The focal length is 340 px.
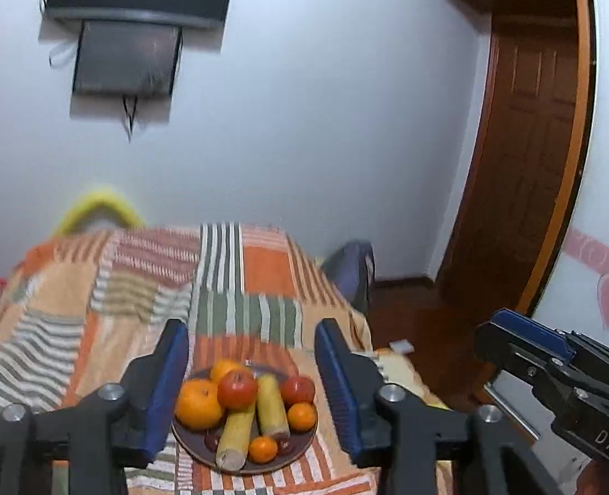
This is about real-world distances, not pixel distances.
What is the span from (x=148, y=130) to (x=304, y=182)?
2.502 feet

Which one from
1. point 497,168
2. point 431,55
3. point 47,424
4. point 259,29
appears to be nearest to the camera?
point 47,424

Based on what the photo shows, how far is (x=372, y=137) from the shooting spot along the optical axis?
1704 millimetres

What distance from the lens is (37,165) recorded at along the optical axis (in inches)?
39.85

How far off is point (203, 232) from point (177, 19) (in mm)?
868

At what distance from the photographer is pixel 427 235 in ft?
7.365

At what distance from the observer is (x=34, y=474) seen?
48 millimetres

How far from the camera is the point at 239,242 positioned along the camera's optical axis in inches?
32.25

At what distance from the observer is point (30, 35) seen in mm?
781

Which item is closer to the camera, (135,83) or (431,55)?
(135,83)

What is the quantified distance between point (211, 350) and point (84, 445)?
48.2 centimetres

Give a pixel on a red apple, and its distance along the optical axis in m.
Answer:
(237, 389), 0.366 m

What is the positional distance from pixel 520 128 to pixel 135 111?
209.2 cm

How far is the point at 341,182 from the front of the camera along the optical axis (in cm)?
172.8

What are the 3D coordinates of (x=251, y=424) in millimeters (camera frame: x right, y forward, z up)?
(-58, 372, -217)

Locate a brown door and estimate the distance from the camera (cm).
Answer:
(524,149), 170.0 cm

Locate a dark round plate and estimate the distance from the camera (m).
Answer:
[191, 444], 0.339 m

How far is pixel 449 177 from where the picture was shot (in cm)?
212.7

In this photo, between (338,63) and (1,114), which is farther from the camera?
(338,63)

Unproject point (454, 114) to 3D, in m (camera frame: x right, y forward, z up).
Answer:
(0.994, 1.933, 0.838)
